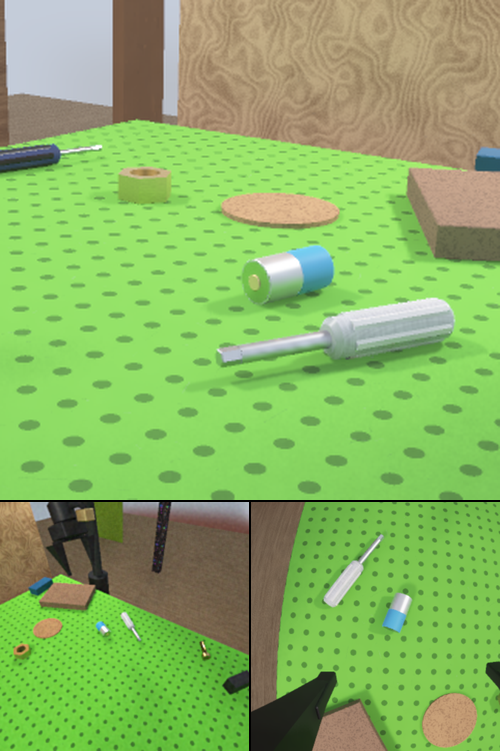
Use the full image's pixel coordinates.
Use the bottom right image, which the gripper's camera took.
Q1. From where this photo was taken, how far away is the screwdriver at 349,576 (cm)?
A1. 28.4 cm

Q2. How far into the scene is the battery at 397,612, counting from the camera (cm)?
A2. 27.7 cm

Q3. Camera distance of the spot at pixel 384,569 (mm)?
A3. 310 mm

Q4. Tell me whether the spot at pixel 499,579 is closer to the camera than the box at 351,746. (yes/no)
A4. no

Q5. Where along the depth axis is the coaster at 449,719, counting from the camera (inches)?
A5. 11.2 in

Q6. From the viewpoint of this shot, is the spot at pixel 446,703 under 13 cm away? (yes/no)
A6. no

